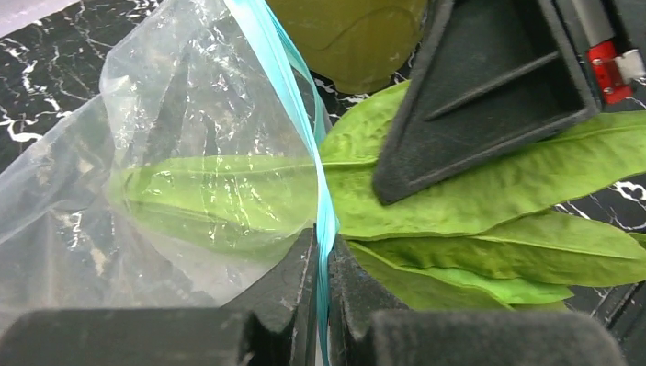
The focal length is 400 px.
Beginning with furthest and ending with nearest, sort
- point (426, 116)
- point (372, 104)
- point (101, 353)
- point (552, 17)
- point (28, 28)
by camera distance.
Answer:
point (28, 28)
point (372, 104)
point (426, 116)
point (552, 17)
point (101, 353)

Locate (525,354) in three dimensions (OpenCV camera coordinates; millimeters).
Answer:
(16, 13, 30)

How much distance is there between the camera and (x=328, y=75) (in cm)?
45.0

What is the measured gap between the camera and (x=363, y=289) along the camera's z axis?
90mm

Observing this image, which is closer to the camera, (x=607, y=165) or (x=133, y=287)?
(x=607, y=165)

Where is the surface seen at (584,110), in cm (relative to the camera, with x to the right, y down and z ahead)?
(8.7, -2.4, 13.0)

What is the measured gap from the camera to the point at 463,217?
0.501 feet

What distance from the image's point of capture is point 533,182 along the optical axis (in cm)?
14.8

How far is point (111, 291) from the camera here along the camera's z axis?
0.343 metres

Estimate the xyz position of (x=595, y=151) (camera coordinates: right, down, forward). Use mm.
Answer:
(100, -12, 143)

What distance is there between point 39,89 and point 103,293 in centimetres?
28.1

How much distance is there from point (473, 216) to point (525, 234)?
0.064 feet

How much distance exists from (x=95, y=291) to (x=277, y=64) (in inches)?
11.72

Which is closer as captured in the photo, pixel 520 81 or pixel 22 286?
pixel 520 81

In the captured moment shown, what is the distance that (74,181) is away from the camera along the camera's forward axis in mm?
388

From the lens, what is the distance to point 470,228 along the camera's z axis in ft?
0.489

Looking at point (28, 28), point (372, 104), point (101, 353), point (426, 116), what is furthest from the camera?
point (28, 28)

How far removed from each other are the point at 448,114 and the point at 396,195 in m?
0.036

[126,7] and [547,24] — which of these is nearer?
[547,24]

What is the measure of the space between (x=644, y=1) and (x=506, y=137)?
5.6 cm

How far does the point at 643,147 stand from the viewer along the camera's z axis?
0.458 ft

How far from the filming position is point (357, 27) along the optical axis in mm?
370

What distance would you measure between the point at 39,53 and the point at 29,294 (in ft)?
1.041
